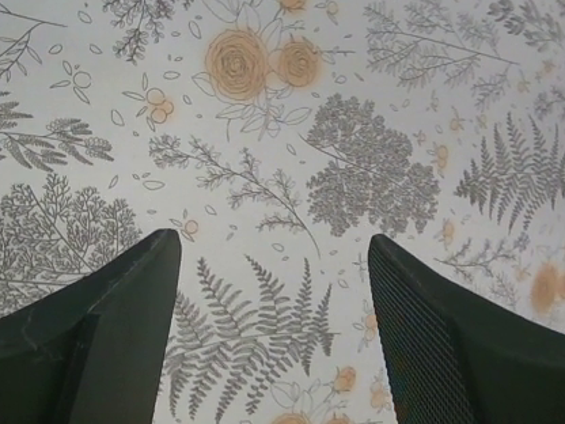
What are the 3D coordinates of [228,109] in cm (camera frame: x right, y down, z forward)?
(-3.0, -5.7, 29.2)

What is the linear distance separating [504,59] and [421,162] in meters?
0.12

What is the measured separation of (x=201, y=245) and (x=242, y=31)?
12.0 cm

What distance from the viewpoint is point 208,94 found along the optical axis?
0.28 meters

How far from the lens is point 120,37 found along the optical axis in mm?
254

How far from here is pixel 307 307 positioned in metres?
0.34

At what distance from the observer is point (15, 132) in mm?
235

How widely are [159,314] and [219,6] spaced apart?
20.2 cm

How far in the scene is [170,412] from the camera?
0.30 meters

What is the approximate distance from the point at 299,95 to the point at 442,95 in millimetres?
127

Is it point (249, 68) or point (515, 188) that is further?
point (515, 188)

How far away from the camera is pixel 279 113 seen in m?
0.31

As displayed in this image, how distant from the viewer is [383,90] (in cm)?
35.2

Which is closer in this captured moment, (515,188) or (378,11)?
(378,11)

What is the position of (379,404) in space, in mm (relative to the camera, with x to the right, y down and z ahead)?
(70, 138, 392)

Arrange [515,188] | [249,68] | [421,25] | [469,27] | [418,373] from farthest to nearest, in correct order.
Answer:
[515,188], [469,27], [421,25], [249,68], [418,373]

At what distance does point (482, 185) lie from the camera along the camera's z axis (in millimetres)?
423

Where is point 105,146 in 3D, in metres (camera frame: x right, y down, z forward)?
(-0.087, -0.032, 0.258)

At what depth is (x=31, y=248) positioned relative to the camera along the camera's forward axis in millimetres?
247

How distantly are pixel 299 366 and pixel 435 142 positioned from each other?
0.603 feet

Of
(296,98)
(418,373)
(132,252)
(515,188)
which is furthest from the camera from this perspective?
(515,188)

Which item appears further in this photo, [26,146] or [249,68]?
[249,68]
